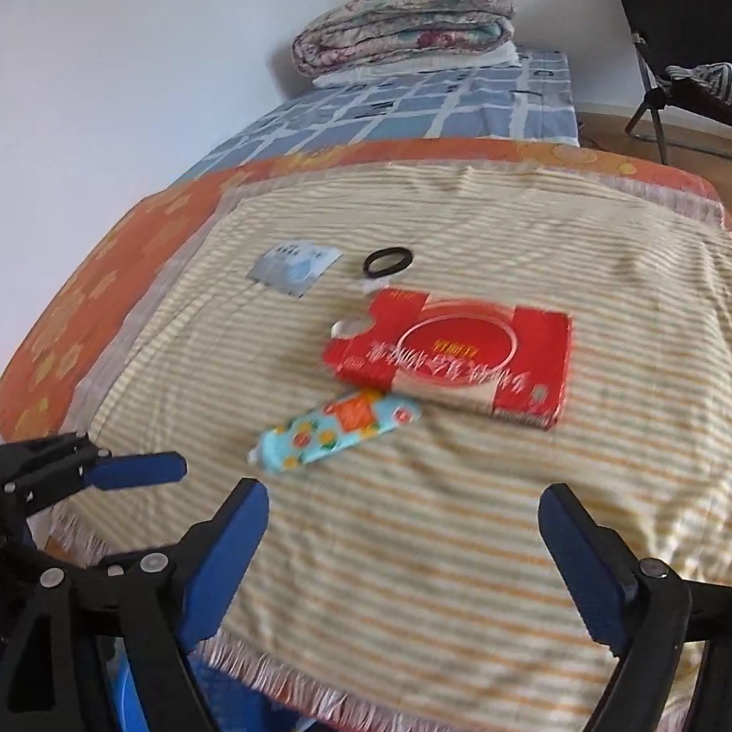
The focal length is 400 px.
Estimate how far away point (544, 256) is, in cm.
30.1
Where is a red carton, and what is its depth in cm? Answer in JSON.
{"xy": [499, 361], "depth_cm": 22.9}
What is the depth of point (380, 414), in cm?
24.1
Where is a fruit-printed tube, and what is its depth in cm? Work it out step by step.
Pixel: (366, 414)
Edge pixels: (249, 461), (404, 397)
Size in the image = sqrt((404 - 249)^2 + (461 - 397)^2) = 168 px
Real size ≈ 10.4 cm
Depth = focal length * real size / size in the image = 400 * 10.4 / 168 = 24.8 cm
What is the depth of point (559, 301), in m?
0.267
